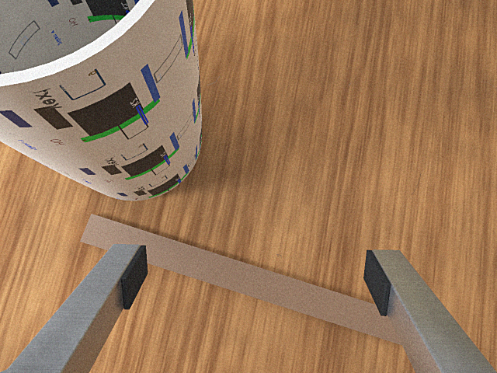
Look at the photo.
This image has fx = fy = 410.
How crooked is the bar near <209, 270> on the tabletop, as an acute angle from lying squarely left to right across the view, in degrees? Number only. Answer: 17
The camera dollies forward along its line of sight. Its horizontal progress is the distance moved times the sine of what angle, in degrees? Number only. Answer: 14
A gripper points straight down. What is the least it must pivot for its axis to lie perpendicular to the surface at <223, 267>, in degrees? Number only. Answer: 0
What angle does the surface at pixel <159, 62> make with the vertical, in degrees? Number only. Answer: 1
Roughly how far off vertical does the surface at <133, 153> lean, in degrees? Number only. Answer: 2
